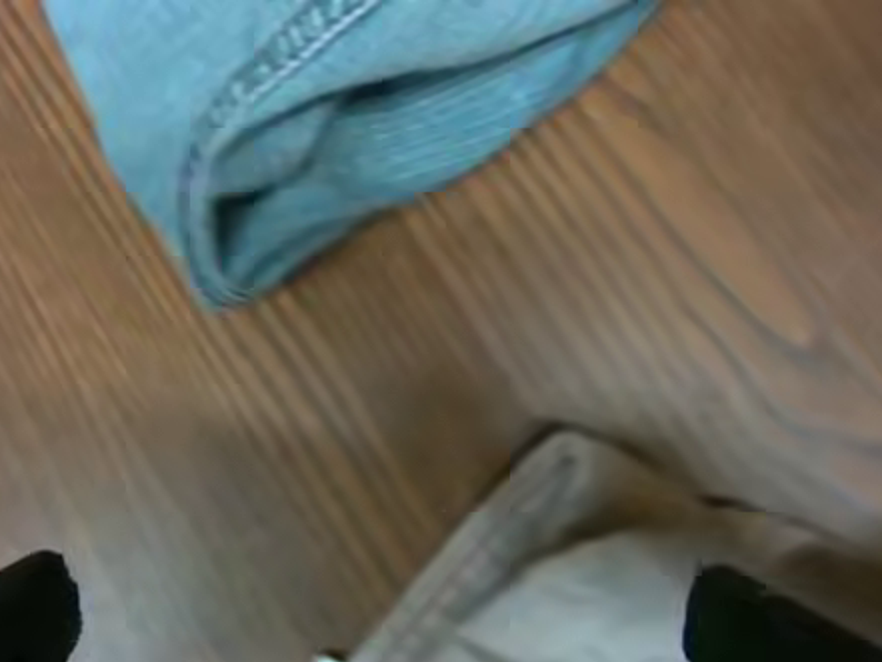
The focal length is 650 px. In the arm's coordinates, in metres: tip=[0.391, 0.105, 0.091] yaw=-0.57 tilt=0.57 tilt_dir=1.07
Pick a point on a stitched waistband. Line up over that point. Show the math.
Stitched waistband: at (473, 551)
Where the gripper would land: (394, 511)
Error right in the picture ~ 0.022 m
Error up in the picture ~ -0.011 m
Picture right, in the arm's axes = (cos(yaw), sin(yaw)) = (cos(-0.57), sin(-0.57)) = (0.842, -0.540)
Picture up, in the arm's axes = (-sin(yaw), cos(yaw)) = (0.540, 0.842)
Move = error right * picture right + error up * picture up = 0.022 * (0.842, -0.540) + (-0.011) * (0.540, 0.842) = (0.013, -0.021) m
New position = tip + move = (0.391, 0.105) + (0.013, -0.021) = (0.404, 0.084) m
Length of the move = sqrt(0.013**2 + (-0.021)**2) = 0.025 m
Already lined up (within 0.02 m)? 0.025 >= 0.02, so no
